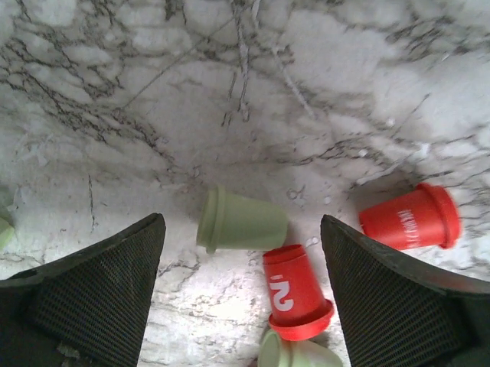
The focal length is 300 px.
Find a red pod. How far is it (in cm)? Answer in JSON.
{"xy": [302, 311], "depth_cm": 15.0}
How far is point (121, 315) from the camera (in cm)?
9.7
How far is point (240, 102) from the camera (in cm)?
17.0
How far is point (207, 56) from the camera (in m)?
0.168
